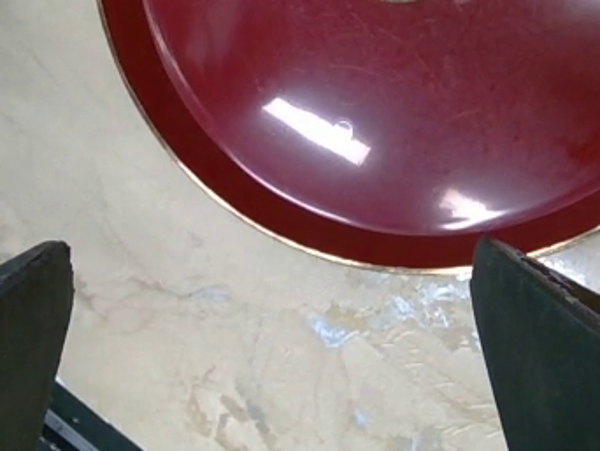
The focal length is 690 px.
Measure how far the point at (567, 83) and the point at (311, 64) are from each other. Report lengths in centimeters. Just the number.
11.2
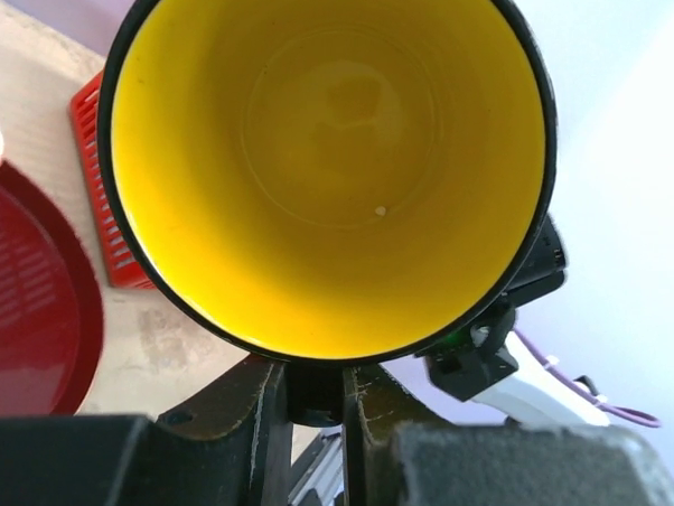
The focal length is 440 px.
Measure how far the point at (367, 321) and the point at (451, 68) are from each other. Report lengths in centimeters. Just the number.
6.9
